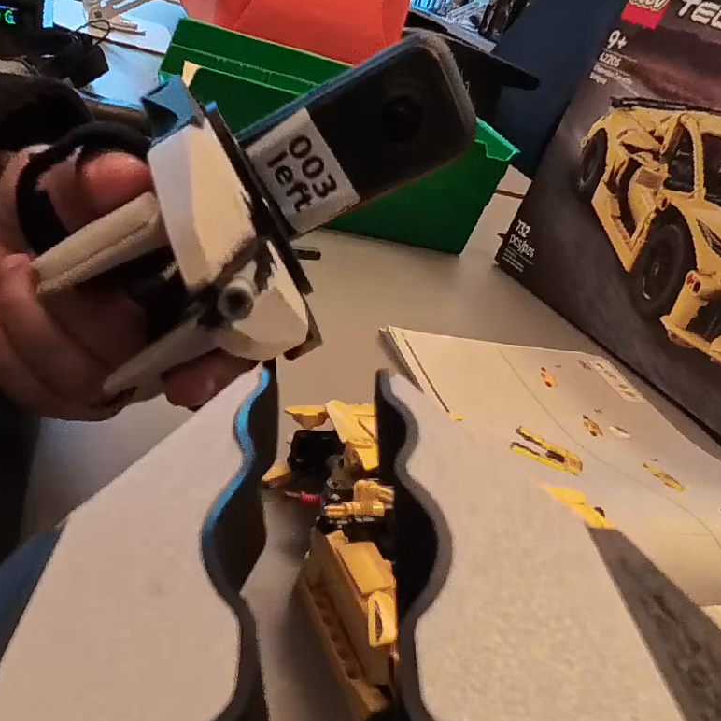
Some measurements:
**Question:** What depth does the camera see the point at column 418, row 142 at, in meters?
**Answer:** 0.285m.

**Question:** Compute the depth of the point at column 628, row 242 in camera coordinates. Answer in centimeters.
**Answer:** 61.7cm.

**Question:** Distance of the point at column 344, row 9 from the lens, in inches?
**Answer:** 45.3in.

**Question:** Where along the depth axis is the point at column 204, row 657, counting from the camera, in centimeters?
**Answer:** 7.3cm.

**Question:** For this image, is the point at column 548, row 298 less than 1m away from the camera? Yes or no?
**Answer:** Yes.

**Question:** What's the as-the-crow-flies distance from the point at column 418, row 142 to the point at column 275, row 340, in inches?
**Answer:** 5.1in.

